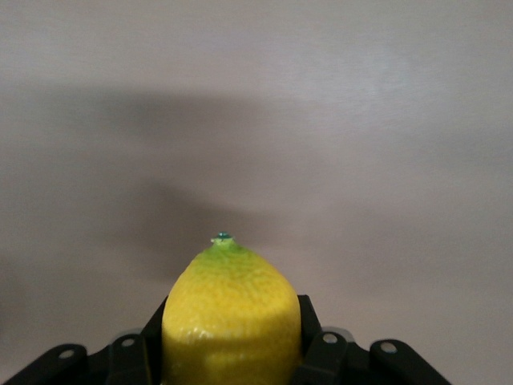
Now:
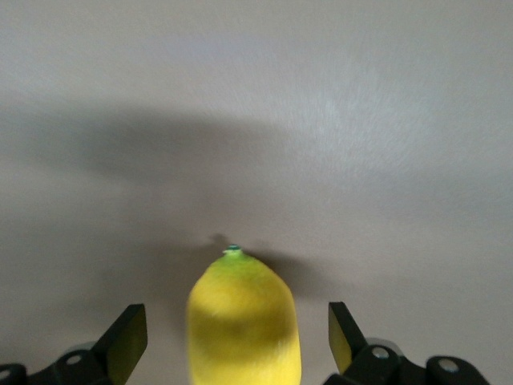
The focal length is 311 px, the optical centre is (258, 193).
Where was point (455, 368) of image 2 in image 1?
on the gripper
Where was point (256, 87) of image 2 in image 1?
[319, 75]
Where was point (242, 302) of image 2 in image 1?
moved
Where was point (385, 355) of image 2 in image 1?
on the gripper
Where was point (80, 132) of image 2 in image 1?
[189, 117]
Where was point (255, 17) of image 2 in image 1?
[318, 21]
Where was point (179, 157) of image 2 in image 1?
[262, 132]
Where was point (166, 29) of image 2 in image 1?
[251, 35]
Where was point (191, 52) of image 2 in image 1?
[270, 52]
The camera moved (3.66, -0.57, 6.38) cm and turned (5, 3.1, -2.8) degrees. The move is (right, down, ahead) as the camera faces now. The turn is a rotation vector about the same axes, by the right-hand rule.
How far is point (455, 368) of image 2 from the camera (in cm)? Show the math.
Match in image 1: it moves with the camera, so can't triangulate
Depth ≈ 9.2 cm
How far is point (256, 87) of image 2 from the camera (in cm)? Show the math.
Match in image 1: (319, 75)
Lens distortion: small
Corrected for the turn = (319, 75) rotated by (-5, -3.1, 2.8) degrees = (305, 109)
Parallax in x = 305 - 256 = 49 px
Pixels from centre = 305 - 258 = 47 px
Depth = (focal length * move right - pixels from centre * move ahead) / parallax = (311 * 3.66 - 47 * 6.38) / 49 = (1138.26 - 299.86) / 49 = 838.4 / 49 = 17.1 cm
